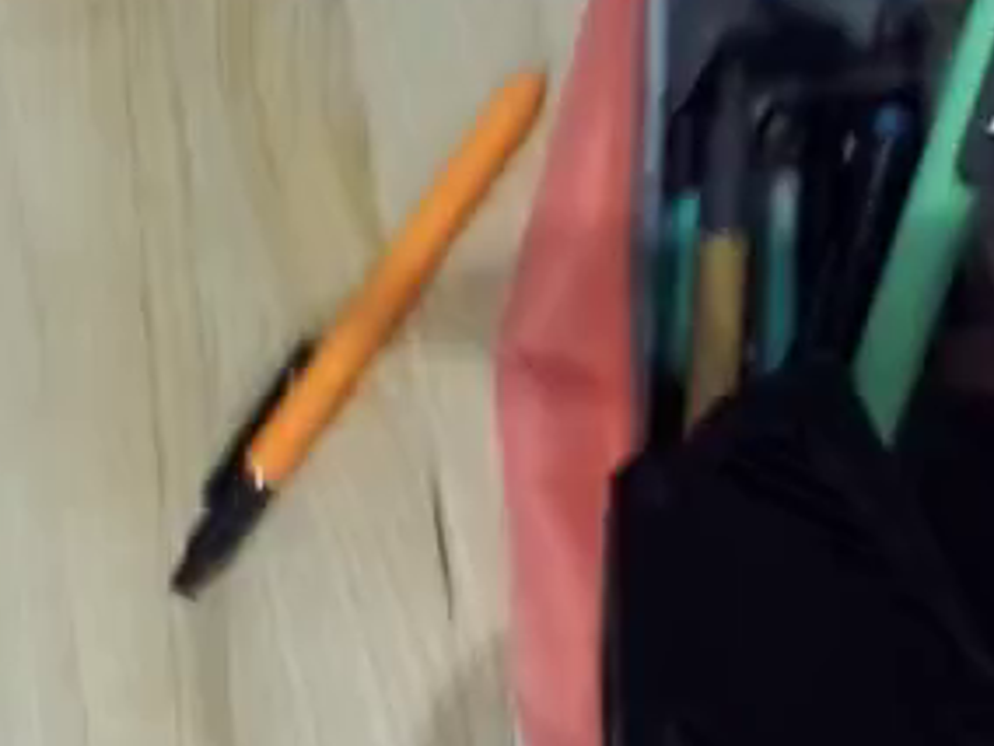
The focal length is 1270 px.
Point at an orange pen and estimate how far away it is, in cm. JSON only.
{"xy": [327, 365], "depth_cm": 28.7}
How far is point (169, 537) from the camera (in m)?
0.299
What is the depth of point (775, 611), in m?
0.140
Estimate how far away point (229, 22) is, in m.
0.311
